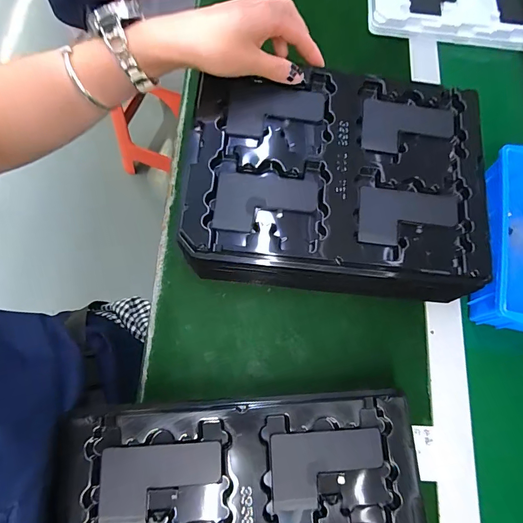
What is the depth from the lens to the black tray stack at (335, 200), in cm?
38.1
